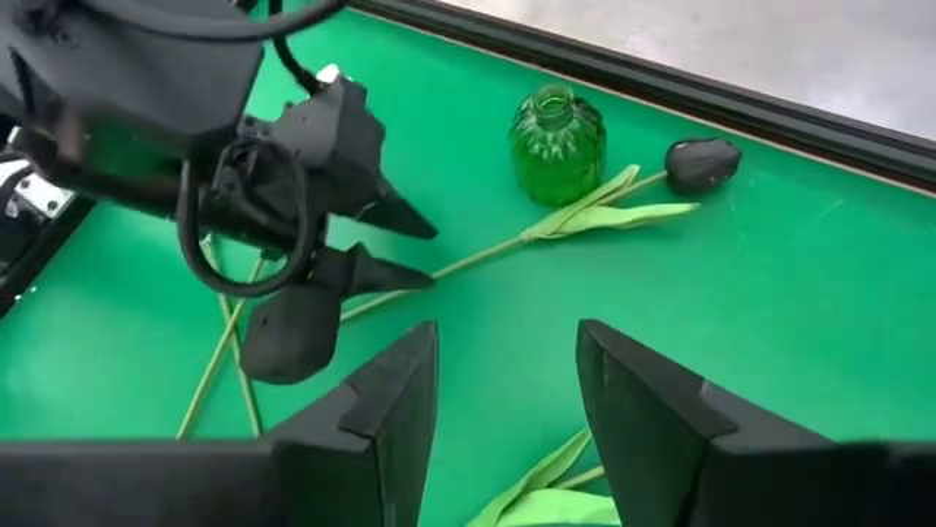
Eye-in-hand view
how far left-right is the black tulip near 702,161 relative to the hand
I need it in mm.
About 142 millimetres right.
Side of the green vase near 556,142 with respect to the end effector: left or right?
I'm going with right.
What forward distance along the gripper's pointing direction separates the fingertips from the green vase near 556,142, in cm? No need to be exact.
The green vase near 556,142 is 22 centimetres ahead.
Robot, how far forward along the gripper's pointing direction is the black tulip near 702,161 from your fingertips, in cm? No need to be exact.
Roughly 21 centimetres.
